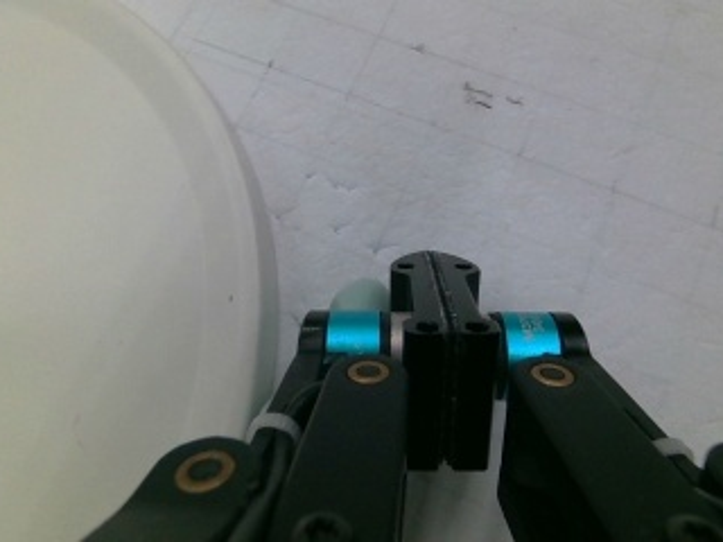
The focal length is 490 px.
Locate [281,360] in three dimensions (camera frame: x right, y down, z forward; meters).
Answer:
(-0.018, 0.020, 0.112)

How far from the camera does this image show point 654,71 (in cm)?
12.4

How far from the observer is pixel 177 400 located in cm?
10.1

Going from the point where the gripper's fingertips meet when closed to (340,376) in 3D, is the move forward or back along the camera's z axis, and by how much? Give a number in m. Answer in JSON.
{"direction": "back", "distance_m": 0.043}

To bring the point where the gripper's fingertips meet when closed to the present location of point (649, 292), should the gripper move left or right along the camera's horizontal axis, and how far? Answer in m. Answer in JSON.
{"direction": "right", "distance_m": 0.051}

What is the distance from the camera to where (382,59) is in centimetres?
13.0

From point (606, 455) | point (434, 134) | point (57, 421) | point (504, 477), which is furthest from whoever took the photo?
point (434, 134)

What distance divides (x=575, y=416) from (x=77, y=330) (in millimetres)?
99

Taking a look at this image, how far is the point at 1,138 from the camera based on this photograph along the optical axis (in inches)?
4.69

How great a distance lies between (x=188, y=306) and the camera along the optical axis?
0.348 feet

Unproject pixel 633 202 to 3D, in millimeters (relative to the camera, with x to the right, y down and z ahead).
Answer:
(66, -17, 115)

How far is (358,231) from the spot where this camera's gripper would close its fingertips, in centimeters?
2.3

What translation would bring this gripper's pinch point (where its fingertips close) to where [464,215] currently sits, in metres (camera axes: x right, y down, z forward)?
(0.010, -0.020, 0.005)

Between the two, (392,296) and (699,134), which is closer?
(392,296)

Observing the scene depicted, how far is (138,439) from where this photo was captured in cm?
10.0

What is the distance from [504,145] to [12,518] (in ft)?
0.44

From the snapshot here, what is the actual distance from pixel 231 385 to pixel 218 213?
0.04 meters

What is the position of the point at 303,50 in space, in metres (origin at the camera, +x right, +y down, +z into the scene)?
(-0.016, -0.060, 0.133)

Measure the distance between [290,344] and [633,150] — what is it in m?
0.10

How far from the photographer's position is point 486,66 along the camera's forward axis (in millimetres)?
128

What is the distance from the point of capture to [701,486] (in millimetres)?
54

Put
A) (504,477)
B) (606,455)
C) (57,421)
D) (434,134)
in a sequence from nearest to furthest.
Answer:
(606,455), (504,477), (57,421), (434,134)

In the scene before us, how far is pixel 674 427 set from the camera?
10.1cm

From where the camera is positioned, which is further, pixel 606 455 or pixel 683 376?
pixel 683 376

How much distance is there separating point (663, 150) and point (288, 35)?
10.2cm

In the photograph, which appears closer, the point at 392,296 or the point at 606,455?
the point at 606,455
